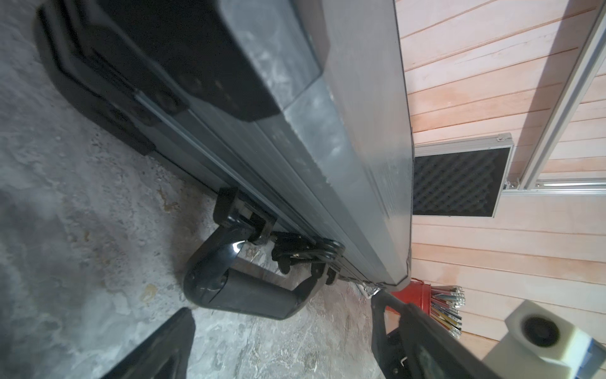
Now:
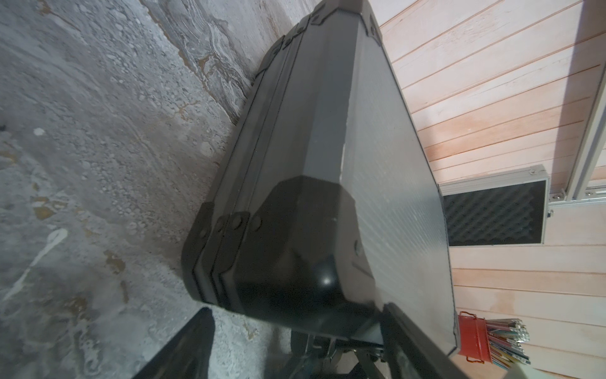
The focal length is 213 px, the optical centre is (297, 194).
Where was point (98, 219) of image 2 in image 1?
out of view
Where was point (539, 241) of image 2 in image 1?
[490, 215]
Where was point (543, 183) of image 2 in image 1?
[506, 152]
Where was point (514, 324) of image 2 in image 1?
[455, 289]
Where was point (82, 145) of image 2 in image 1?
out of view
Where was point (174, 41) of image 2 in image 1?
out of view
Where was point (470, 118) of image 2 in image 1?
[452, 89]
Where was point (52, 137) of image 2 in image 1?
out of view
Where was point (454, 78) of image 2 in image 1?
[445, 38]
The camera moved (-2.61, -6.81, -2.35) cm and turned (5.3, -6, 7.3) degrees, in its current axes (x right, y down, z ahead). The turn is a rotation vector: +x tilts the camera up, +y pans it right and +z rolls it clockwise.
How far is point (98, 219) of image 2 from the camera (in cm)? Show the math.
In image 1: out of view, so can't triangulate
Estimated depth ≈ 10.2 cm
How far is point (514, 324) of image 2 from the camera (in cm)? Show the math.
In image 1: (455, 289)
Lens distortion: small, but non-square pixels can throw off triangulation
Estimated depth ≈ 49.7 cm
